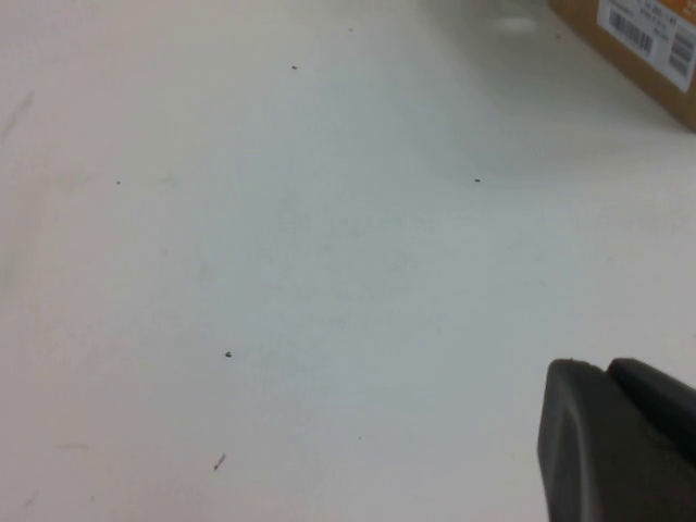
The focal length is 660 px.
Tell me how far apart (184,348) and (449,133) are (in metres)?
0.209

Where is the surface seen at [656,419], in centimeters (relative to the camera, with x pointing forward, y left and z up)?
(8.9, -4.2, -1.9)

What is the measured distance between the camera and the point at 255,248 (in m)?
0.330

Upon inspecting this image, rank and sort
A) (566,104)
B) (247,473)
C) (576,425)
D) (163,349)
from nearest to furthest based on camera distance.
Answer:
(576,425) → (247,473) → (163,349) → (566,104)

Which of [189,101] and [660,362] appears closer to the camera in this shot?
[660,362]

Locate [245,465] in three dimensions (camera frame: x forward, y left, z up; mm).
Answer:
(242, 36, -70)

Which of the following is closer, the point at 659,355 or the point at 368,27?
the point at 659,355

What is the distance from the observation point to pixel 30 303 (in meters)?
0.310

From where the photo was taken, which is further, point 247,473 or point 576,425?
point 247,473

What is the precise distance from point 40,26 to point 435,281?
1.401 ft

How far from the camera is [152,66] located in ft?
1.581

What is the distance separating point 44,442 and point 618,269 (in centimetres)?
25.4

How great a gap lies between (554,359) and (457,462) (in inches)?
2.41

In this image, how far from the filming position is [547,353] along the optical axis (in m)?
0.271

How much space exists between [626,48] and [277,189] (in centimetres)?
25.0

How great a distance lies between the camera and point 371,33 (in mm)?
507

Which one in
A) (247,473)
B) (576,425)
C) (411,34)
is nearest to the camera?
(576,425)

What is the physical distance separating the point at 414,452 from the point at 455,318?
0.228 ft

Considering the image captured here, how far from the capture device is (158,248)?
334 mm

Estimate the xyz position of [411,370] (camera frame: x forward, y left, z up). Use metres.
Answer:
(0.269, -0.027, -0.039)

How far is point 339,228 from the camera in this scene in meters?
0.337

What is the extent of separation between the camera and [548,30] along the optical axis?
0.490 metres

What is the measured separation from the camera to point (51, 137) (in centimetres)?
41.7
